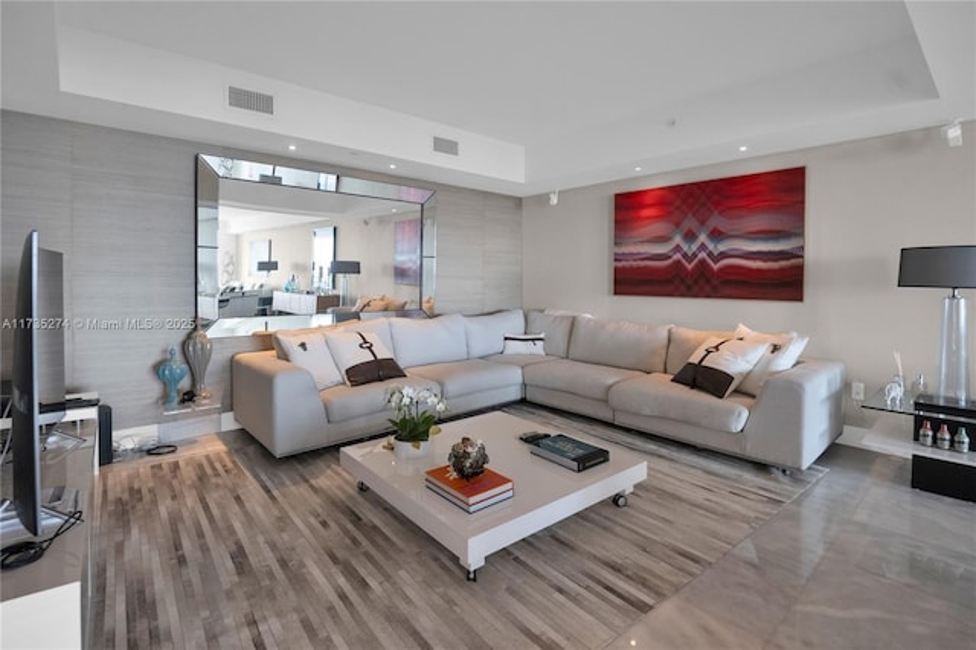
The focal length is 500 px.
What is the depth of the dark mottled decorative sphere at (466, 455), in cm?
235.0
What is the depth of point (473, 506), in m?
2.268
